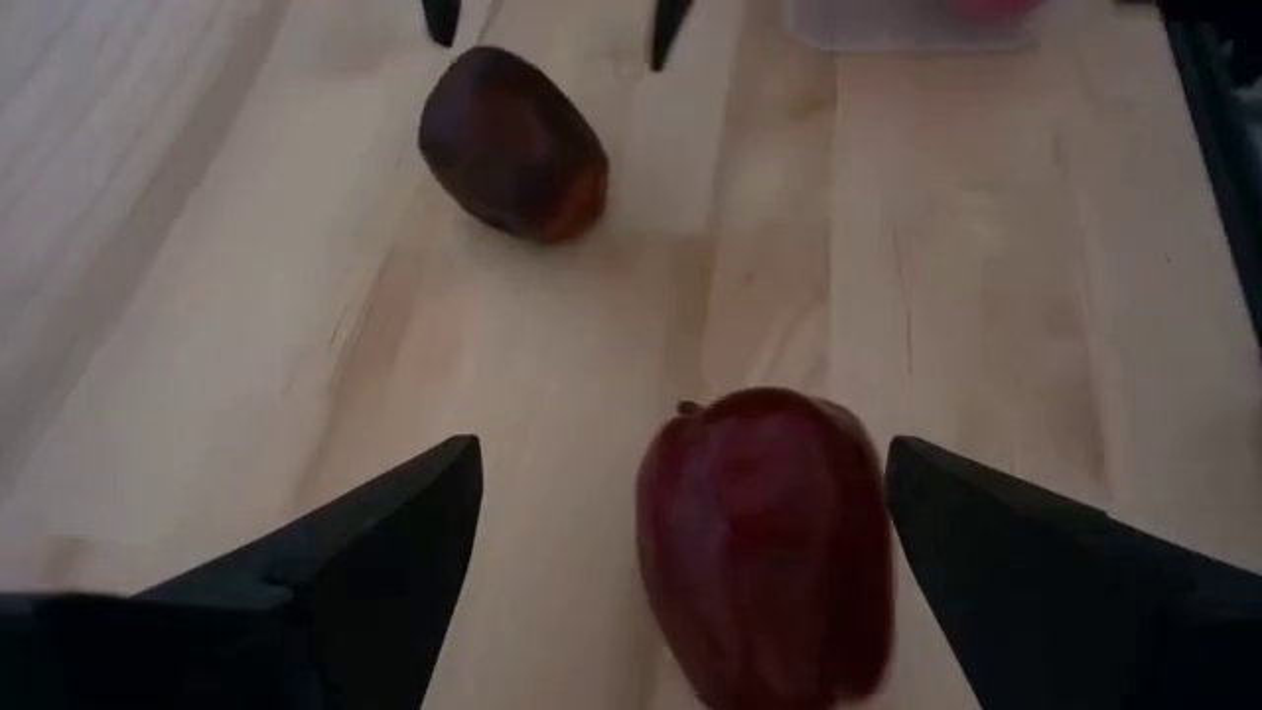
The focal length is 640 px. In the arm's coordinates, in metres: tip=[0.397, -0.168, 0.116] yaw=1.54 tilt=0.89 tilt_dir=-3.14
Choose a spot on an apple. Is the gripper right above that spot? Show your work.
Apple: pixel (760, 543)
Going straight down, the gripper lands at: (687, 561)
Offset right in the image: about 0.019 m
Offset up in the image: about 0.003 m
Image right, in the arm's axes = (cos(yaw), sin(yaw)) = (cos(1.54), sin(1.54)) = (0.031, 1.000)
Image up, in the arm's axes = (-sin(yaw), cos(yaw)) = (-1.000, 0.031)
Move = offset right * image right + offset up * image up = 0.019 * (0.031, 1.000) + 0.003 * (-1.000, 0.031) = (-0.002, 0.019) m
Goal = tip + move = (0.397, -0.168) + (-0.002, 0.019) = (0.395, -0.149) m
Distance to move = sqrt((-0.002)^2 + 0.019^2) = 0.019 m
Lined up (within 0.02 m)? 0.019 < 0.02, so yes
